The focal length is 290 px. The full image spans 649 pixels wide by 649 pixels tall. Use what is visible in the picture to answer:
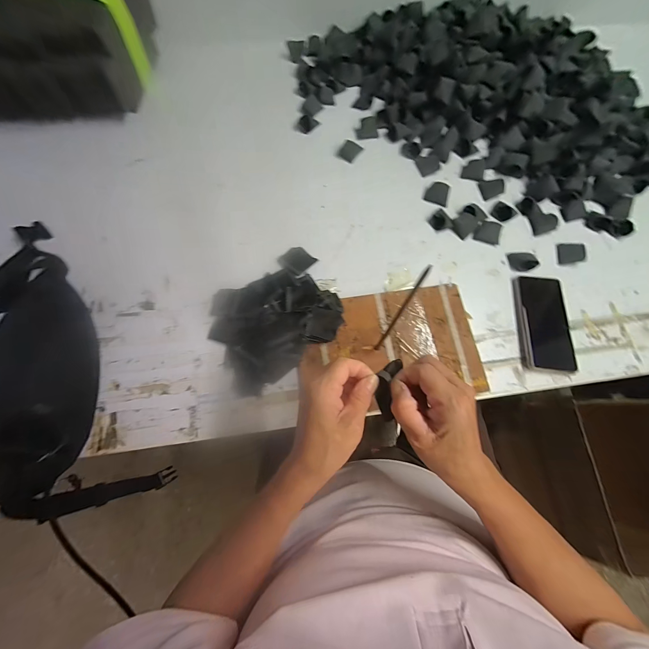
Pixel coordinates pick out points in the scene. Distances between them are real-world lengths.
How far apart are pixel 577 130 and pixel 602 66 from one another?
10.68 inches

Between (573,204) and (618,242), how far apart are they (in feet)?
0.338

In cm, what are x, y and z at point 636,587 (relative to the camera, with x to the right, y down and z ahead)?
(107.8, 90.8, 100.5)

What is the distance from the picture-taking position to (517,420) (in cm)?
96.6

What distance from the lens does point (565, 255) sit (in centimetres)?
51.1

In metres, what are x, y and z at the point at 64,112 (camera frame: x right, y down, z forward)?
(-0.501, -0.410, 0.561)

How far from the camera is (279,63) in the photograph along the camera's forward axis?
2.082 ft

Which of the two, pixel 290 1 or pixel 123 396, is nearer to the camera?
pixel 123 396

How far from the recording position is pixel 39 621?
946 mm

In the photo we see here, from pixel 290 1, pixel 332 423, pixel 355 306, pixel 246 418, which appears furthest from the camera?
pixel 290 1

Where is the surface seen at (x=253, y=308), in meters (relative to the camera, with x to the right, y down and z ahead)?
(-0.110, -0.025, 0.453)

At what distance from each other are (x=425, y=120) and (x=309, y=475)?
2.249ft

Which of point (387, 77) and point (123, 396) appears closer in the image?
point (123, 396)

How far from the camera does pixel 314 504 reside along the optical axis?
1.133 feet

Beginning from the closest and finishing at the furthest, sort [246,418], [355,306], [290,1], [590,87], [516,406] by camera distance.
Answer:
1. [246,418]
2. [355,306]
3. [590,87]
4. [290,1]
5. [516,406]

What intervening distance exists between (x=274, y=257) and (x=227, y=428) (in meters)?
0.282

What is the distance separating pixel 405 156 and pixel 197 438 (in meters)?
0.628

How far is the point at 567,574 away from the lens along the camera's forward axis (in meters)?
0.253

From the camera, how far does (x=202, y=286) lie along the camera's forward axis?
47.8cm

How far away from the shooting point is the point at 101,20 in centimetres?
47.0

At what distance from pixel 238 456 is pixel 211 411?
2.662 ft

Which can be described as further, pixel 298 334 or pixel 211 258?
pixel 211 258

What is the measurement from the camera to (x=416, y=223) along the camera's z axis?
538 mm
